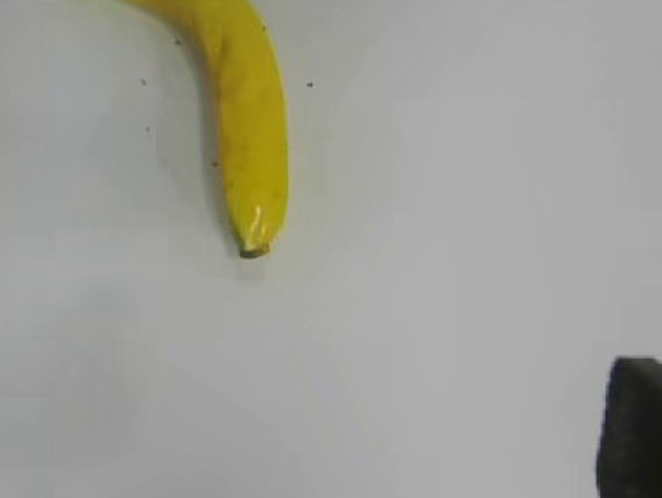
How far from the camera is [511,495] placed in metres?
0.41

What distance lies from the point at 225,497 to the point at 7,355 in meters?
0.12

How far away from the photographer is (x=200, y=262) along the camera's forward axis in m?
0.43

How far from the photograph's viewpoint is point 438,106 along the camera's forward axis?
475 mm

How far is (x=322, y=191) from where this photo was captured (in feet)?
1.48

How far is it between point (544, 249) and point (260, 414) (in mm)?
159

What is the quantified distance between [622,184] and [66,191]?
0.915 feet

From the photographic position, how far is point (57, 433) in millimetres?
399

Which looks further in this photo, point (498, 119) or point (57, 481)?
point (498, 119)

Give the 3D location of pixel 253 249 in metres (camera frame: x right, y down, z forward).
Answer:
(-0.036, 0.000, 0.418)

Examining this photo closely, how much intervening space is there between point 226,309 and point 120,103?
125 millimetres

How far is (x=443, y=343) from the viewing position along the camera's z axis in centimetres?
42.8

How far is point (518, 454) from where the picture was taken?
16.28 inches

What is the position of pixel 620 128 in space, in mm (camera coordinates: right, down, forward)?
(151, -64, 480)

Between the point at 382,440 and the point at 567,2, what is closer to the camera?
the point at 382,440

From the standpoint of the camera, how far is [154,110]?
1.510ft

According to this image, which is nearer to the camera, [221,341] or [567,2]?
[221,341]

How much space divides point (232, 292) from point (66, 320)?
0.08 metres

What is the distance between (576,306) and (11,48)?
0.32 m

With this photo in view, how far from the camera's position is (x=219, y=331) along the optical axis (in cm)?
42.1

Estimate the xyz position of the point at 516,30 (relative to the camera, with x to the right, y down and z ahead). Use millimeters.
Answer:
(102, -120, 497)
